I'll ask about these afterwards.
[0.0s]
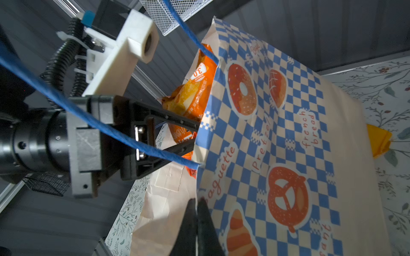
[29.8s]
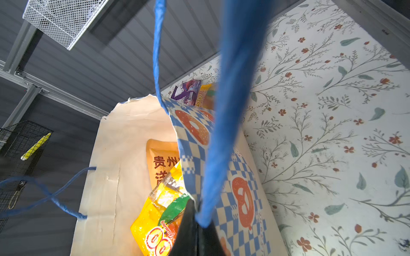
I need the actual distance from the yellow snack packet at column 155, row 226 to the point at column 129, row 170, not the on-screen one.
12.0 centimeters
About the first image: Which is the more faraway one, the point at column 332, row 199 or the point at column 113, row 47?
the point at column 332, row 199
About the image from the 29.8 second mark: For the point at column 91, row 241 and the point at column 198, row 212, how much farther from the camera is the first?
12.7 centimeters
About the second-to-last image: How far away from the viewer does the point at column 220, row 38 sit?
13.7 centimeters
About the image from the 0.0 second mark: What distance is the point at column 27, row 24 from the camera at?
52.2 centimeters
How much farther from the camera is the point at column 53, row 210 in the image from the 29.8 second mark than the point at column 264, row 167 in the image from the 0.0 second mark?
48.9 centimeters
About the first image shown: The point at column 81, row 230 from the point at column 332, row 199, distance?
85.6 centimeters
